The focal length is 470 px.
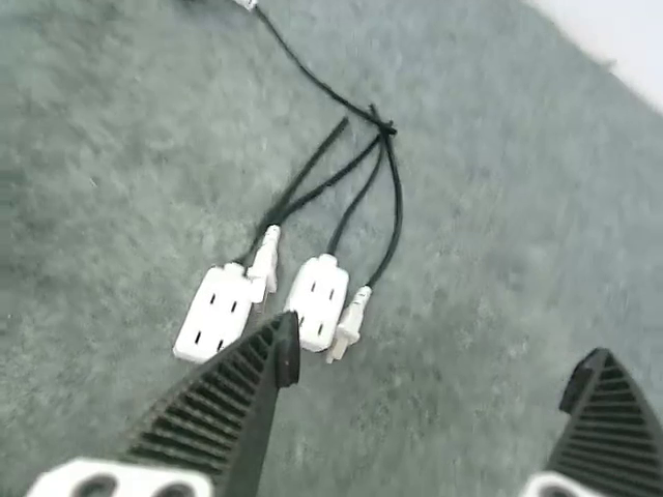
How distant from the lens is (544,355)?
1.092ft

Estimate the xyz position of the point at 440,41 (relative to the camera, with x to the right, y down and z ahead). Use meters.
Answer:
(0.081, -0.172, 0.387)

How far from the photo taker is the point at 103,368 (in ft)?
0.78

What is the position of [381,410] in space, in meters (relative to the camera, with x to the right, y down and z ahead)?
(0.024, 0.097, 0.282)

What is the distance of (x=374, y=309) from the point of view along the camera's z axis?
0.30m

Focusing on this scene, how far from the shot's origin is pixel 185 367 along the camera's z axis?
25.3cm

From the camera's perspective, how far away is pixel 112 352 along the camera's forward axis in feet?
0.79

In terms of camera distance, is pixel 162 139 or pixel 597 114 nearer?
pixel 162 139

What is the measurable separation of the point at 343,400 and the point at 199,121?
19.2cm

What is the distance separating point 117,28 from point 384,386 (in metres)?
0.28

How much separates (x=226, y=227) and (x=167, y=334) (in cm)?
7.0

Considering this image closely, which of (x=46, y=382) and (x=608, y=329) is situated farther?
(x=608, y=329)

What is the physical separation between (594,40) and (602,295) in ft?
0.80

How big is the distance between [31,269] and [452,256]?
254mm

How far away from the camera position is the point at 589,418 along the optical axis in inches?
3.75

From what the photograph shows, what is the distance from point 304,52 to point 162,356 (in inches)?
8.94

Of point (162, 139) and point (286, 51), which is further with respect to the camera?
point (286, 51)

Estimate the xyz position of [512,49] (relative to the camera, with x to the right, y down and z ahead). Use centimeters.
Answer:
(15.0, -17.7, 41.5)

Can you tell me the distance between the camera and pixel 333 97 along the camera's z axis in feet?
1.09

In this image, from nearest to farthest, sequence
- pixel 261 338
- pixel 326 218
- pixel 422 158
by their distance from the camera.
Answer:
pixel 261 338 < pixel 326 218 < pixel 422 158

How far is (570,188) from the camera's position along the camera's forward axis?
390 millimetres

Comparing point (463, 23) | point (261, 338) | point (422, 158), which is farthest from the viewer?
point (463, 23)

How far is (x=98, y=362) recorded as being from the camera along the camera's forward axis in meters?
0.24
